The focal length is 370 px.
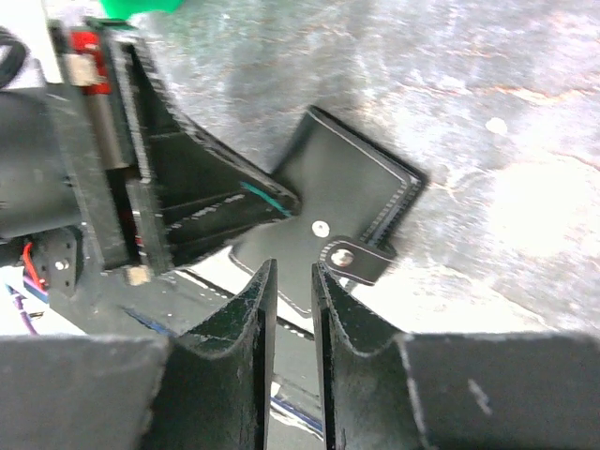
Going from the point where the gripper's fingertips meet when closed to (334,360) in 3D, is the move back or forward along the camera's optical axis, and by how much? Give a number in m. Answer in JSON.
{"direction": "back", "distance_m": 0.081}

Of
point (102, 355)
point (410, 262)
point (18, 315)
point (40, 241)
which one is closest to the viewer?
point (102, 355)

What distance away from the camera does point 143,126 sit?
0.450 feet

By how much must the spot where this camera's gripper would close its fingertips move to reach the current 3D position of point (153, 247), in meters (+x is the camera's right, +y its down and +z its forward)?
(-0.059, -0.009, 0.005)

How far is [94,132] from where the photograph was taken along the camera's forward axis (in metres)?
0.131

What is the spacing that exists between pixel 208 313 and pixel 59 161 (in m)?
0.178

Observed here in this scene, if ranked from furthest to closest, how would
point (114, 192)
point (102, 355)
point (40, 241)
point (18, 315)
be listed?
point (18, 315)
point (40, 241)
point (114, 192)
point (102, 355)

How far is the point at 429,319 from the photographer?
205mm

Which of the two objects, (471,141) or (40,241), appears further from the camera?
(40,241)

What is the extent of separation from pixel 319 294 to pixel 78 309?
0.346 m

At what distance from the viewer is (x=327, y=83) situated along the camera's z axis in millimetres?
209

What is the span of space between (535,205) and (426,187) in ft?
0.167

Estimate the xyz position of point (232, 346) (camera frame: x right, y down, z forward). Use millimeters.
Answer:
(-12, 22, 68)

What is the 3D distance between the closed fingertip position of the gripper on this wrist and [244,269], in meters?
0.094

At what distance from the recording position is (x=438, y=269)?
198 mm

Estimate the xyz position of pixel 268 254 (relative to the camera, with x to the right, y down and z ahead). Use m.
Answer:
(-0.018, 0.017, 0.227)

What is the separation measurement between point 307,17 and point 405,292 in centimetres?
16.7

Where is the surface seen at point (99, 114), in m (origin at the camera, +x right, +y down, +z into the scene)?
(-0.071, -0.040, 0.130)

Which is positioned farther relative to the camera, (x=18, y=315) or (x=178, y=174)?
(x=18, y=315)

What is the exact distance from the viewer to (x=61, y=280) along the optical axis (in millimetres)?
361

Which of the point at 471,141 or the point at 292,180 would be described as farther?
the point at 292,180

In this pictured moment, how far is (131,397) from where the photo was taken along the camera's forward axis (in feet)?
0.101

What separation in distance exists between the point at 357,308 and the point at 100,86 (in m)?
0.115

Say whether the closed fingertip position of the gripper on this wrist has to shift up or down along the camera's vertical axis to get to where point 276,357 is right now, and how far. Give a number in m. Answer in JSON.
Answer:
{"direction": "down", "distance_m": 0.076}

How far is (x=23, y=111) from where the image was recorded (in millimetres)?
131

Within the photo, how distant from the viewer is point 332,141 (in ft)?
0.645

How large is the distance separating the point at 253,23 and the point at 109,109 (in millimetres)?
131
